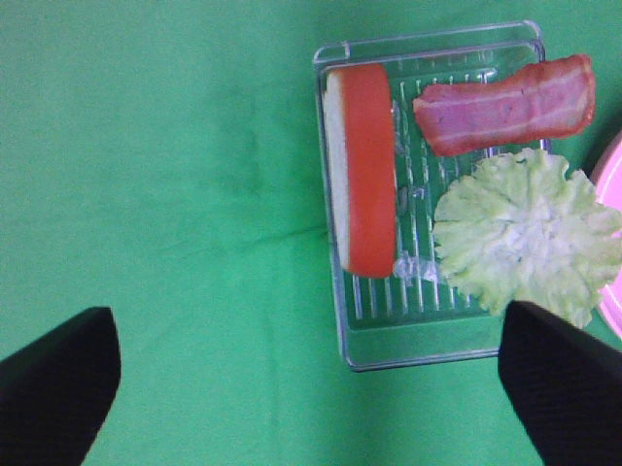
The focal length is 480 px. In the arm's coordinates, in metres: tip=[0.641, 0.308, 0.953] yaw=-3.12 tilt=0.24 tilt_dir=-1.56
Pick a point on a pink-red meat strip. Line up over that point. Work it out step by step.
Pink-red meat strip: at (545, 101)
Where the gripper would land: (302, 220)
Offset right in the picture ≈ 0.139 m
Offset up in the picture ≈ 0.078 m
Picture right, in the arm's axes = (cos(yaw), sin(yaw)) = (cos(-3.12), sin(-3.12)) = (-1.000, -0.022)
Picture up, in the arm's axes = (-sin(yaw), cos(yaw)) = (0.022, -1.000)
Move = offset right × picture right + offset up × picture up = 0.139 × (-1.000, -0.022) + 0.078 × (0.022, -1.000) = (-0.137, -0.081) m
New position = tip + move = (0.641, 0.308) + (-0.137, -0.081) = (0.504, 0.227) m
Length of the move = √((-0.137)² + (-0.081)²) = 0.159 m
Lined up already (within 0.02 m)? 0.159 ≥ 0.02, so no
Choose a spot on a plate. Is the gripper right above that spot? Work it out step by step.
Plate: at (607, 172)
Where the gripper would land: (302, 220)
Offset right in the picture ≈ 0.193 m
Offset up in the picture ≈ 0.038 m
Picture right, in the arm's axes = (cos(yaw), sin(yaw)) = (cos(-3.12), sin(-3.12)) = (-1.000, -0.022)
Picture up, in the arm's axes = (-sin(yaw), cos(yaw)) = (0.022, -1.000)
Move = offset right × picture right + offset up × picture up = 0.193 × (-1.000, -0.022) + 0.038 × (0.022, -1.000) = (-0.192, -0.042) m
New position = tip + move = (0.641, 0.308) + (-0.192, -0.042) = (0.449, 0.266) m
Length of the move = √((-0.192)² + (-0.042)²) = 0.197 m
Lined up (within 0.02 m)? 0.197 ≥ 0.02, so no
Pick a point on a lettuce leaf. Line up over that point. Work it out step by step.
Lettuce leaf: at (523, 232)
Where the gripper would land: (302, 220)
Offset right in the picture ≈ 0.138 m
Offset up in the picture ≈ -0.001 m
Picture right, in the arm's axes = (cos(yaw), sin(yaw)) = (cos(-3.12), sin(-3.12)) = (-1.000, -0.022)
Picture up, in the arm's axes = (-sin(yaw), cos(yaw)) = (0.022, -1.000)
Move = offset right × picture right + offset up × picture up = 0.138 × (-1.000, -0.022) + (-0.001) × (0.022, -1.000) = (-0.138, -0.002) m
New position = tip + move = (0.641, 0.308) + (-0.138, -0.002) = (0.503, 0.306) m
Length of the move = √((-0.138)² + (-0.002)²) = 0.138 m
Lined up already (within 0.02 m)? 0.138 ≥ 0.02, so no
